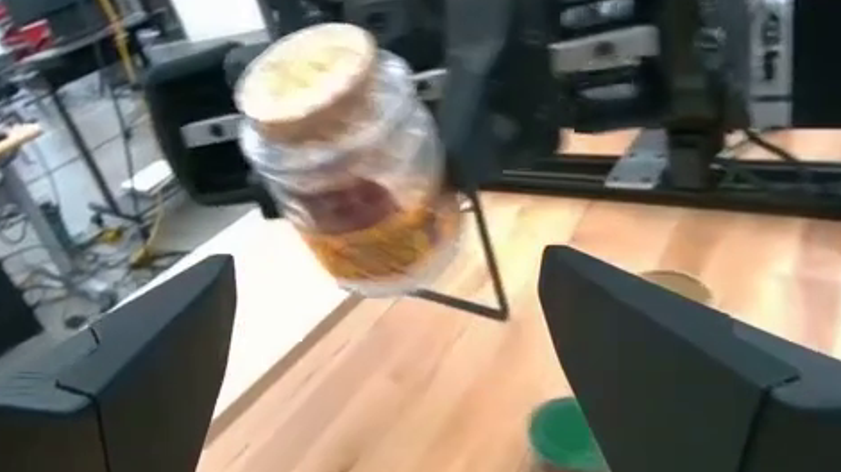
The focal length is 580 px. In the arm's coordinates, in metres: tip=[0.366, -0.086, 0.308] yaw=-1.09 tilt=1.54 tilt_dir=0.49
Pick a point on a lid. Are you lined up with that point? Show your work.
Lid: at (305, 81)
Where the gripper would land, going straight down: below the picture
Offset right in the picture ≈ -0.006 m
Offset up in the picture ≈ 0.012 m
Picture right, in the arm's axes = (cos(yaw), sin(yaw)) = (cos(-1.09), sin(-1.09)) = (0.462, -0.887)
Picture up, in the arm's axes = (-sin(yaw), cos(yaw)) = (0.887, 0.462)
Move = offset right × picture right + offset up × picture up = -0.006 × (0.462, -0.887) + 0.012 × (0.887, 0.462) = (0.008, 0.011) m
New position = tip + move = (0.366, -0.086) + (0.008, 0.011) = (0.374, -0.075) m
Distance to move = √(0.008² + 0.011²) = 0.014 m
Lined up (within 0.02 m)? 0.014 < 0.02, so yes
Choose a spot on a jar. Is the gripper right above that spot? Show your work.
Jar: at (340, 143)
Where the gripper would land, going straight down: below the picture
Offset right in the picture ≈ -0.002 m
Offset up in the picture ≈ 0.005 m
Picture right, in the arm's axes = (cos(yaw), sin(yaw)) = (cos(-1.09), sin(-1.09)) = (0.462, -0.887)
Picture up, in the arm's axes = (-sin(yaw), cos(yaw)) = (0.887, 0.462)
Move = offset right × picture right + offset up × picture up = -0.002 × (0.462, -0.887) + 0.005 × (0.887, 0.462) = (0.004, 0.004) m
New position = tip + move = (0.366, -0.086) + (0.004, 0.004) = (0.370, -0.082) m
Distance to move = √(0.004² + 0.004²) = 0.006 m
Lined up (within 0.02 m)? 0.006 < 0.02, so yes
